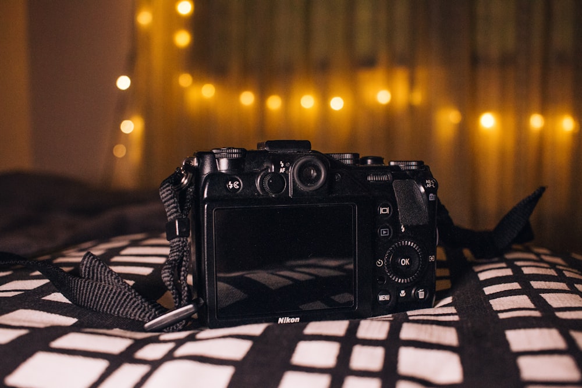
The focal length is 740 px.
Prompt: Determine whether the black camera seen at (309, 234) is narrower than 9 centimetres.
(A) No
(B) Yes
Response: A

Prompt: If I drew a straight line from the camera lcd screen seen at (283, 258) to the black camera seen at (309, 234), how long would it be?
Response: 1.7 centimetres.

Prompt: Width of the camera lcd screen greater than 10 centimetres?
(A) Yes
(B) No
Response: B

